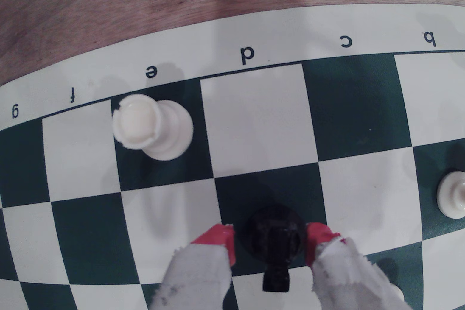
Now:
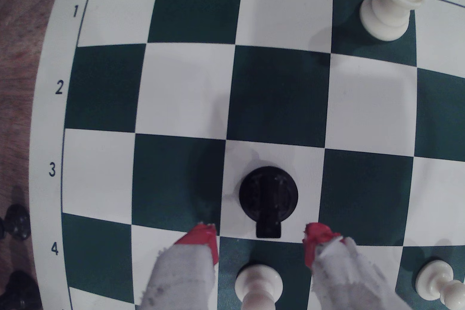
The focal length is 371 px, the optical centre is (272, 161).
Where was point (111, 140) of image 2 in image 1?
[9, 286]
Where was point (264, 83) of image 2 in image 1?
[77, 234]
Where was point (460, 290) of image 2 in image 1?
out of view
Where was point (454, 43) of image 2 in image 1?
[264, 124]
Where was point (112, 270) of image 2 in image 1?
out of view
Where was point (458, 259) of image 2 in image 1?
out of view
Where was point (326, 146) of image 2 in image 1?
[142, 282]
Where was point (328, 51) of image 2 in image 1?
[117, 189]
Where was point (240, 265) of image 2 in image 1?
out of view
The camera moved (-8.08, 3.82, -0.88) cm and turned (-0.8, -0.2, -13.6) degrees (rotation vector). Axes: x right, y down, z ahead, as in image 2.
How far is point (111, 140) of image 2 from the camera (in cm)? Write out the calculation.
Match in image 1: (9, 286)
Lens distortion: too large to triangulate
Estimated depth ≈ 13.8 cm
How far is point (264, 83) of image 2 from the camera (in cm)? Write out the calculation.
Match in image 1: (77, 234)
Lens distortion: too large to triangulate
Estimated depth ≈ 13.7 cm
